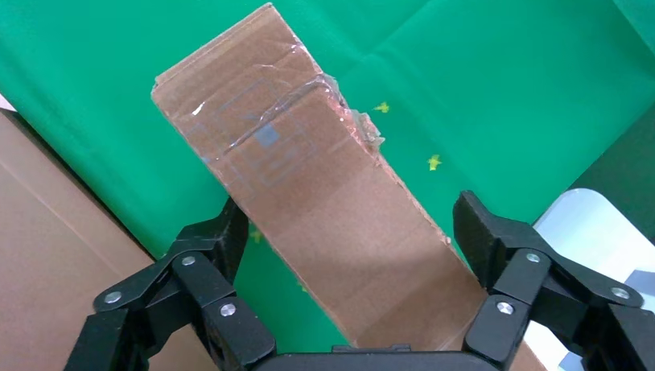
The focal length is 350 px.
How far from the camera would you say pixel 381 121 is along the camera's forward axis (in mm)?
367

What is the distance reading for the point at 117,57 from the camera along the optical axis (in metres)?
0.322

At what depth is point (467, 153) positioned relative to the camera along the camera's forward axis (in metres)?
0.382

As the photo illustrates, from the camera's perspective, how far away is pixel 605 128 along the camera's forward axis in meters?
0.411

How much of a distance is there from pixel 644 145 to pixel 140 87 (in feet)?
1.895

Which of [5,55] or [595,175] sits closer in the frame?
[5,55]

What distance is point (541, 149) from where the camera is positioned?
397 millimetres

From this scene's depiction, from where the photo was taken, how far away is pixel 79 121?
319 millimetres

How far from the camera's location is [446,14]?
37.1 centimetres

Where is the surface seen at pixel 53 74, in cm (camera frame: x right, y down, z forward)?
(-24.7, -10.0, 31.4)

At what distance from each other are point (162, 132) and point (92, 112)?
64mm

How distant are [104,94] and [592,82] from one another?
1.715 ft

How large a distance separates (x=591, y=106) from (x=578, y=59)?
0.188 ft

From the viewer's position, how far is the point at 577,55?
1.305ft

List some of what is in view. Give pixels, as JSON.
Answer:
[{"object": "box", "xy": [309, 166]}]

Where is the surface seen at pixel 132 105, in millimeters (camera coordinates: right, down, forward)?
(-183, -75, 326)
